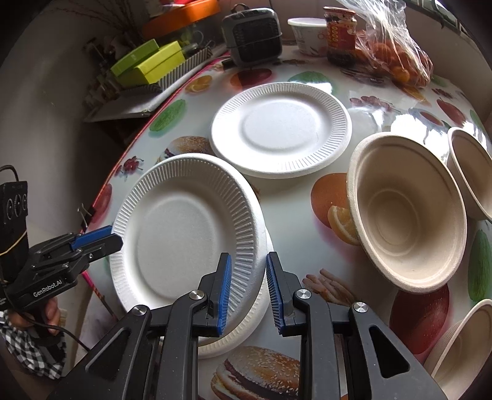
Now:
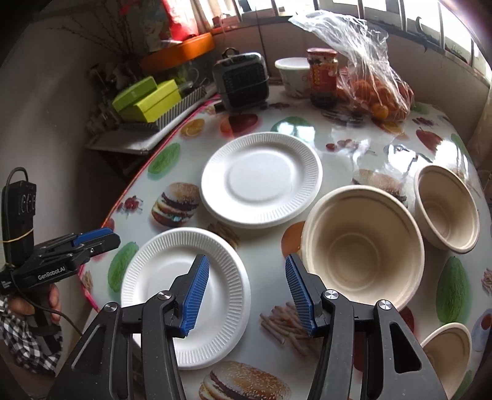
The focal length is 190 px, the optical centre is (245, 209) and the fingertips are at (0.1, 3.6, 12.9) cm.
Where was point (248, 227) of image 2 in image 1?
[270, 176]
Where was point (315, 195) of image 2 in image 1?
[347, 145]
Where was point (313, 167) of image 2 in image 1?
[340, 116]
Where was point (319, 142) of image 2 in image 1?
[342, 97]
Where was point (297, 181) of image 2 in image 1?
[323, 131]
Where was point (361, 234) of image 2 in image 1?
[400, 191]
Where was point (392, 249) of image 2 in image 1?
[432, 211]
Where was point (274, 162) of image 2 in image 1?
[295, 110]
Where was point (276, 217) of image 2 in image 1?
[303, 166]
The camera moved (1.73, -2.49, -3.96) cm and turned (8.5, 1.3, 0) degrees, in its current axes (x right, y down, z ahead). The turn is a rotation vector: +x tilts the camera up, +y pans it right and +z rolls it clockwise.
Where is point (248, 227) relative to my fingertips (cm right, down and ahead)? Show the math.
Same point in image 1: (270, 176)
Lens distortion: small
Without the rotation = (270, 176) rotated by (-8.5, -1.3, 0) degrees = (265, 205)
Parallax in y = 205 - 227 = -22 px
Pixels from centre = 205 - 209 = -4 px
Depth = (focal length * move down - pixels from centre * move ahead) / parallax = (190 * (-2.49) - (-4) * (-3.96)) / (-22) = (-473.1 - 15.84) / (-22) = -488.94 / (-22) = 22.2 cm
Right of the camera = (x - centre x) * depth / focal length = (248 - 245) * 22.2 / 190 = 0.4 cm
Down from the camera = (y - centre y) * depth / focal length = (227 - 209) * 22.2 / 190 = 2.1 cm
From the fingertips = (right, down, depth) - fingertips = (0.4, 2.1, 22.2) - (0.1, 3.6, 12.9) = (0.3, -1.5, 9.3) cm
Between the fingers? no
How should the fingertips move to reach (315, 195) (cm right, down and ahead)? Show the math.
Same point in image 1: (347, 145)
Lens distortion: too large to triangulate
Depth ≈ 22.3 cm
Right of the camera ≈ 8.7 cm
Down from the camera ≈ -1.7 cm
From the fingertips = (right, down, depth) - fingertips = (8.7, -1.7, 22.3) - (0.1, 3.6, 12.9) = (8.6, -5.3, 9.4) cm
Between the fingers? no
